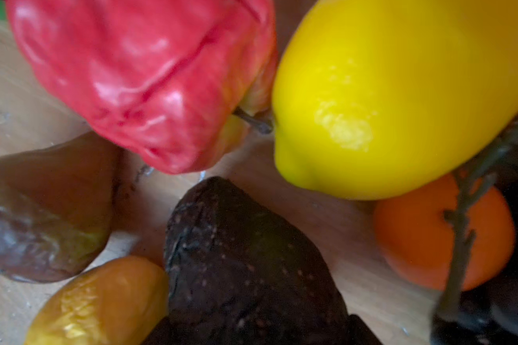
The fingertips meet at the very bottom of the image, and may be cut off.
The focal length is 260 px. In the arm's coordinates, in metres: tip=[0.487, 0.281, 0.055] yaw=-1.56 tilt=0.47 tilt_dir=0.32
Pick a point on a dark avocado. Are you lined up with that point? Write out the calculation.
Dark avocado: at (250, 297)
Going straight down, the gripper lands at: (257, 328)
Offset right in the picture ≈ 0.001 m
Offset up in the picture ≈ 0.020 m
Picture right, in the arm's axes = (cos(yaw), sin(yaw)) = (cos(-1.56), sin(-1.56)) = (0.011, -1.000)
Picture up, in the arm's axes = (-sin(yaw), cos(yaw)) = (1.000, 0.011)
Move = offset right × picture right + offset up × picture up = 0.001 × (0.011, -1.000) + 0.020 × (1.000, 0.011) = (0.020, -0.001) m
New position = tip + move = (0.487, 0.281) + (0.020, -0.001) = (0.507, 0.280) m
Distance to move = √(0.020² + (-0.001)²) = 0.02002 m
Lined up (within 0.02 m)? 0.02002 ≥ 0.02, so no
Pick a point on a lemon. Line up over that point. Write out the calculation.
Lemon: at (411, 72)
Going straight down, the gripper lands at: (257, 328)
Offset right in the picture ≈ 0.041 m
Offset up in the picture ≈ 0.075 m
Picture right, in the arm's axes = (cos(yaw), sin(yaw)) = (cos(-1.56), sin(-1.56)) = (0.011, -1.000)
Picture up, in the arm's axes = (-sin(yaw), cos(yaw)) = (1.000, 0.011)
Move = offset right × picture right + offset up × picture up = 0.041 × (0.011, -1.000) + 0.075 × (1.000, 0.011) = (0.075, -0.040) m
New position = tip + move = (0.487, 0.281) + (0.075, -0.040) = (0.562, 0.241) m
Distance to move = √(0.075² + (-0.040)²) = 0.085 m
Lined up already (within 0.02 m)? 0.085 ≥ 0.02, so no
